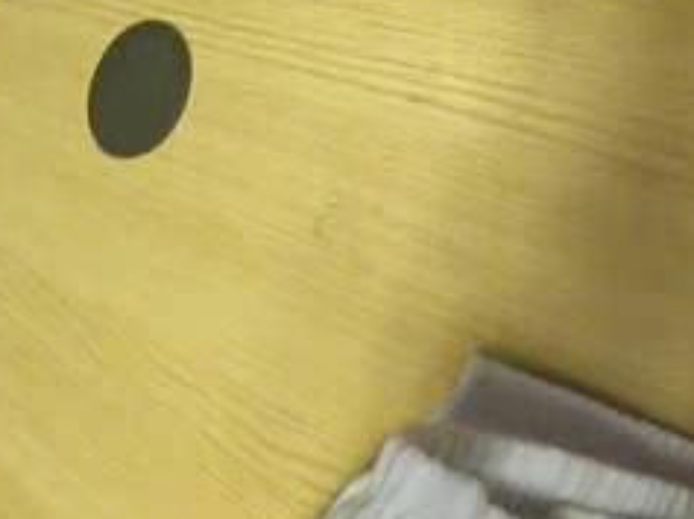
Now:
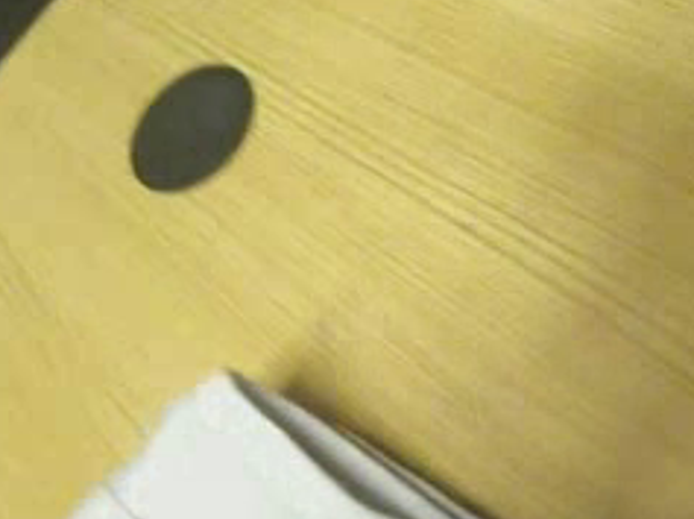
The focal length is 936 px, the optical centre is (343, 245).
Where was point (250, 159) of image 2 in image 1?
[200, 99]
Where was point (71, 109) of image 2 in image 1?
[24, 109]
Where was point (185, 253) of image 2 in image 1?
[173, 206]
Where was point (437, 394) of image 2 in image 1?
[446, 263]
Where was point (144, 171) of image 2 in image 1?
[109, 143]
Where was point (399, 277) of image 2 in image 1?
[380, 168]
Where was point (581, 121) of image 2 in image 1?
out of view
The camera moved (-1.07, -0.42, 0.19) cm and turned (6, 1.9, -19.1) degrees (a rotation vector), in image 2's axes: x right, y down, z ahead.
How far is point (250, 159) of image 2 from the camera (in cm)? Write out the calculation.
Same point in image 1: (200, 99)
Lens distortion: too large to triangulate
Depth ≈ 29.8 cm
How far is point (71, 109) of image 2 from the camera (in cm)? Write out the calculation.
Same point in image 1: (24, 109)
Lens distortion: too large to triangulate
Depth ≈ 35.2 cm
